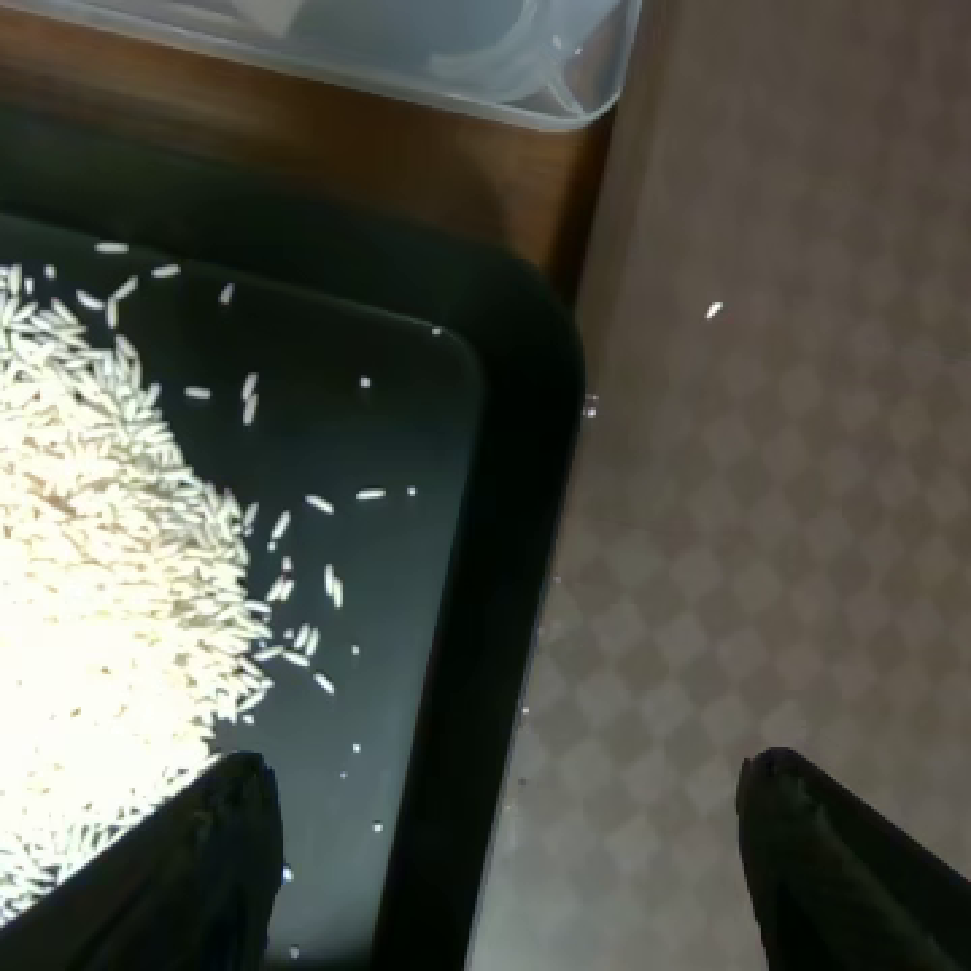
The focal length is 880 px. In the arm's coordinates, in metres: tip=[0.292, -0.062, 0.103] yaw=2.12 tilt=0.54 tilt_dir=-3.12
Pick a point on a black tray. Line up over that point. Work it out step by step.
Black tray: at (392, 306)
Going straight down, the gripper lands at: (359, 632)
Gap right in the image: about 0.006 m
Gap up in the image: about 0.075 m
Image right, in the arm's axes = (cos(yaw), sin(yaw)) = (cos(2.12), sin(2.12)) = (-0.522, 0.853)
Image up, in the arm's axes = (-sin(yaw), cos(yaw)) = (-0.853, -0.522)
Move = gap right * image right + gap up * image up = 0.006 * (-0.522, 0.853) + 0.075 * (-0.853, -0.522) = (-0.067, -0.034) m
New position = tip + move = (0.292, -0.062) + (-0.067, -0.034) = (0.225, -0.096) m
Distance to move = sqrt((-0.067)^2 + (-0.034)^2) = 0.075 m
Lined up to begin with (within 0.02 m)? 0.075 >= 0.02, so no
